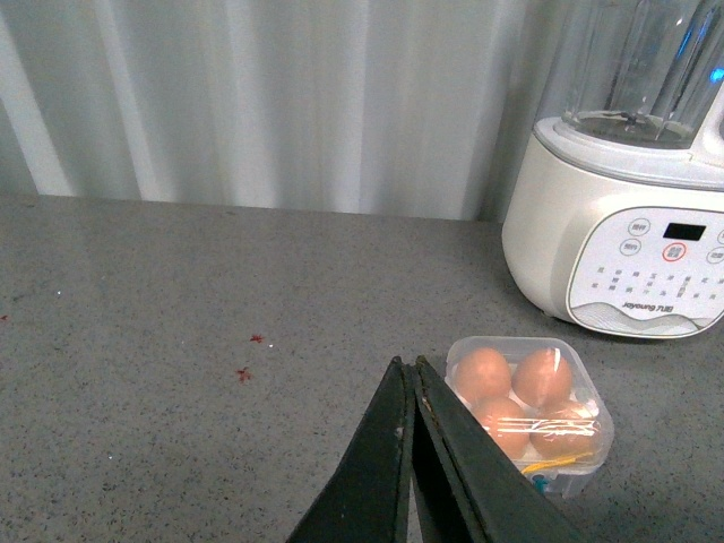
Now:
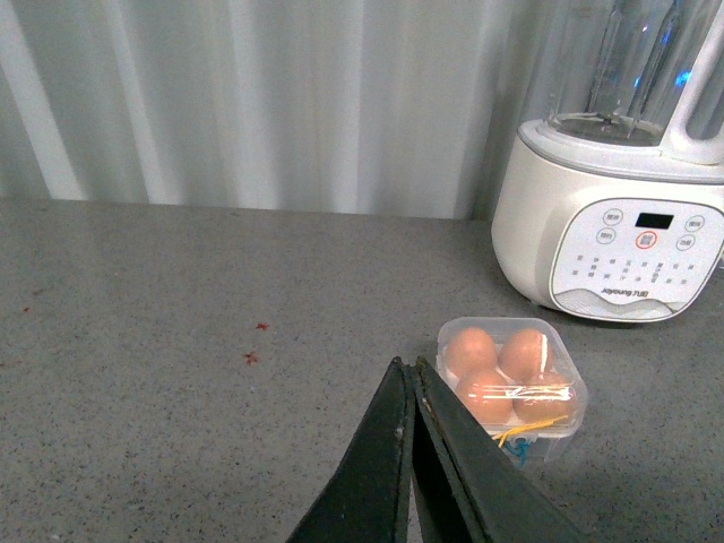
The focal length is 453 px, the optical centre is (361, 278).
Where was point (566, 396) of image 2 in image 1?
[590, 431]
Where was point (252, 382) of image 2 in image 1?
[245, 403]
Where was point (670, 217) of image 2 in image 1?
[701, 228]
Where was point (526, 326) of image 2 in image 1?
[543, 346]
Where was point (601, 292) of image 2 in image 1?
[622, 306]
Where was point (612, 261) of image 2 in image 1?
[636, 274]
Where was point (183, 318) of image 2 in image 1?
[173, 328]
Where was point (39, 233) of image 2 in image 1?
[23, 232]
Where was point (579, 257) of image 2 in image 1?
[600, 269]
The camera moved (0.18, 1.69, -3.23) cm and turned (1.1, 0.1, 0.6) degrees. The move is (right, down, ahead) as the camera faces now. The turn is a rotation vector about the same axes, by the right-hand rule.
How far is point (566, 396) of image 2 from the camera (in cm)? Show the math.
Same point in image 1: (590, 431)
Lens distortion: small
With the camera's turn undone = (590, 431) rotated by (-1.1, -0.1, -0.6) degrees = (592, 438)
Shift in y = 438 - 396 = 42 px
Pixels from centre = 438 - 278 = 160 px
Depth = (focal length * move down - pixels from centre * move ahead) / shift = (453 * 1.69 - 160 * (-3.23)) / 42 = (765.57 - (-516.8)) / 42 = 1282.37 / 42 = 30.5 cm
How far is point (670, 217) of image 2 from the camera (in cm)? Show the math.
Same point in image 1: (701, 228)
Lens distortion: small
With the camera's turn undone = (701, 228) rotated by (-1.1, -0.1, -0.6) degrees = (699, 233)
Shift in x = 699 - 670 = 29 px
Pixels from centre = 699 - 361 = 338 px
Depth = (focal length * move right - pixels from centre * move ahead) / shift = (453 * 0.18 - 338 * (-3.23)) / 29 = (81.54 - (-1091.74)) / 29 = 1173.28 / 29 = 40.5 cm
